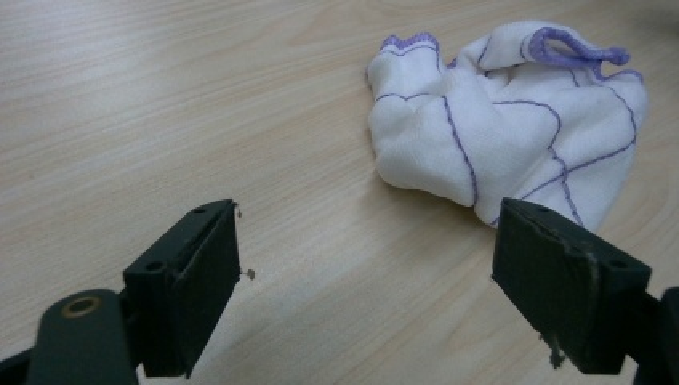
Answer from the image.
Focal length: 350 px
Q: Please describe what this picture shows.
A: A crumpled white cloth with purple lines and edging lies on a light wood-grain surface, with two dark gripper fingers visible in the foreground.
Q: Determine whether the surface at [76, 137] is located at a distance greater than 27cm from the camera. Return a boolean.
A: false
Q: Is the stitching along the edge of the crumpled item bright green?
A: No, it is purple.
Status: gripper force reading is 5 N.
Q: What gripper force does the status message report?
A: The reported gripper force is 5 N.
Q: distance from camera to the cloth at [513, 121]? (in cm) Roughly is fine. Answer in a sentence.
A: The cloth at [513, 121] appears at a camera distance of 14cm.
